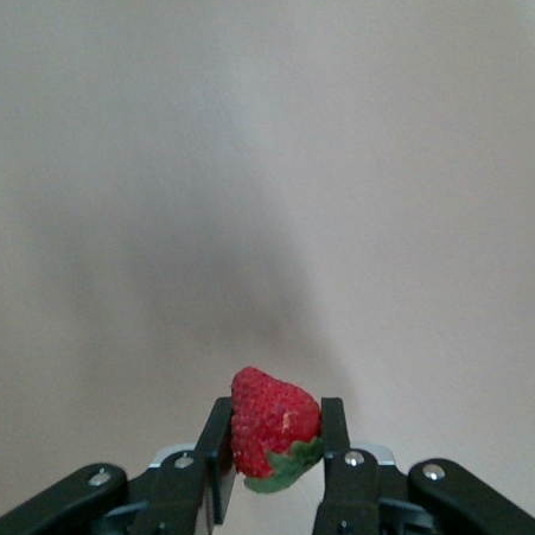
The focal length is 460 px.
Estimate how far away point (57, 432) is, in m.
0.202
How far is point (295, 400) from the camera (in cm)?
13.4
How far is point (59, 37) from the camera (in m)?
0.246
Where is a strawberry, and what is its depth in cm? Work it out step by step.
Pixel: (276, 444)
Endpoints: (276, 380), (276, 490)
Size in the image = 490 - 380 = 110 px
Physical size ≈ 3.1 cm
Distance from the camera = focal length × physical size / size in the image = 460 × 3.1 / 110 = 13.0 cm
